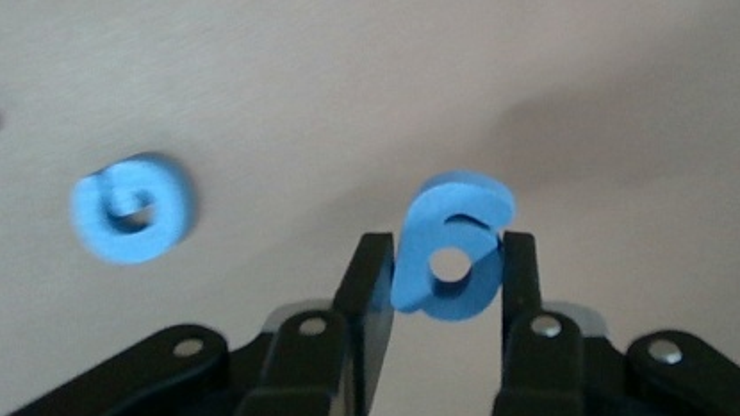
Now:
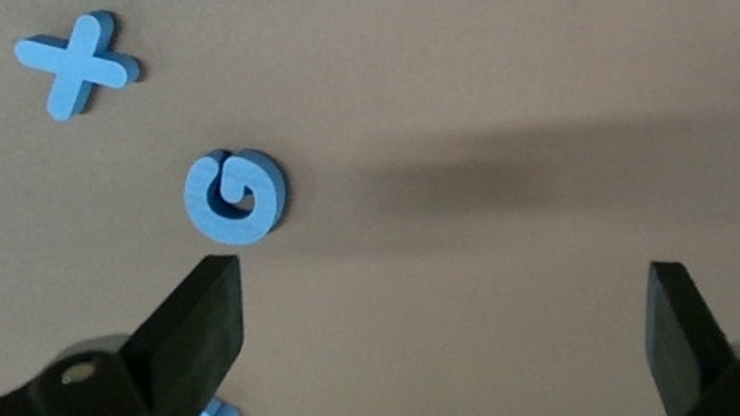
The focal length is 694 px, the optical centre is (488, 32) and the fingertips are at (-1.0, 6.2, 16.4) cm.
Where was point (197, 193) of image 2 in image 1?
[84, 217]
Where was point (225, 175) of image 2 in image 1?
[110, 189]
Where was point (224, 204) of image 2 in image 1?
[119, 220]
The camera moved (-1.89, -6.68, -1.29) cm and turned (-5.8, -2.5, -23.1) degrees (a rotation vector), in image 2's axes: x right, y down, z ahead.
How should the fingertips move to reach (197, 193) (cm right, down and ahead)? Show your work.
In image 1: (84, 217)
Lens distortion: small
Without the rotation = (84, 217) rotated by (5.8, 2.5, 23.1) degrees = (102, -18)
Parallax in y = -18 - 193 = -211 px
Pixels from centre = -18 - 32 = -50 px
Depth = (focal length · move down - pixels from centre · move ahead) / parallax = (694 · (-6.68) - (-50) · (-1.29)) / (-211) = (-4635.92 - 64.5) / (-211) = -4700.42 / (-211) = 22.3 cm
Right of the camera ≈ -9.5 cm
Down from the camera ≈ 5.2 cm
Offset = (right, down, depth) - fingertips = (-9.5, 5.2, 22.3) - (-1.0, 6.2, 16.4) = (-8.5, -1.0, 5.9) cm
Is that point where the fingertips would close? no
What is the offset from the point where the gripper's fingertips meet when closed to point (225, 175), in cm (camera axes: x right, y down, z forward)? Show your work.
In image 1: (110, 189)
Lens distortion: small
Without the rotation = (110, 189) rotated by (5.8, 2.5, 23.1) degrees = (134, -33)
Parallax in y = -33 - 175 = -208 px
Pixels from centre = -33 - 32 = -65 px
Depth = (focal length · move down - pixels from centre · move ahead) / parallax = (694 · (-6.68) - (-65) · (-1.29)) / (-208) = (-4635.92 - 83.85) / (-208) = -4719.77 / (-208) = 22.7 cm
Right of the camera = (x - centre x) · depth / focal length = (225 - 488) · 22.7 / 694 = -8.6 cm
Down from the camera = (y - centre y) · depth / focal length = (175 - 32) · 22.7 / 694 = 4.7 cm
Offset = (right, down, depth) - fingertips = (-8.6, 4.7, 22.7) - (-1.0, 6.2, 16.4) = (-7.6, -1.5, 6.3) cm
Is that point where the fingertips would close? no
